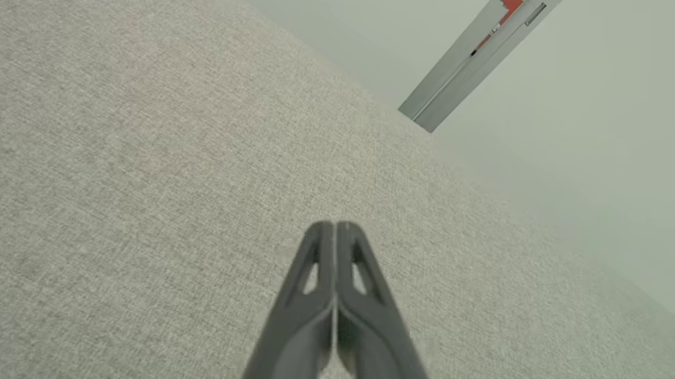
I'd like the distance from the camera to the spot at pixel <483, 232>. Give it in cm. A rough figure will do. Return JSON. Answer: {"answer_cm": 35}
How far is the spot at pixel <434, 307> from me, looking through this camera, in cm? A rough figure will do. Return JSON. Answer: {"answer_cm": 26}
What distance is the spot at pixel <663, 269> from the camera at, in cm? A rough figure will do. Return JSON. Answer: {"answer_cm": 85}
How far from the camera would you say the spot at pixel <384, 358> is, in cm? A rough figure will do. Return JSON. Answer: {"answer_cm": 7}
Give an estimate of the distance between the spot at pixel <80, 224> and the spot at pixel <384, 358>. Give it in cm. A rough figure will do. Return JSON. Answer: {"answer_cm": 15}
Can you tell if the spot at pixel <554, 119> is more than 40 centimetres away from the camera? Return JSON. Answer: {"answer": true}
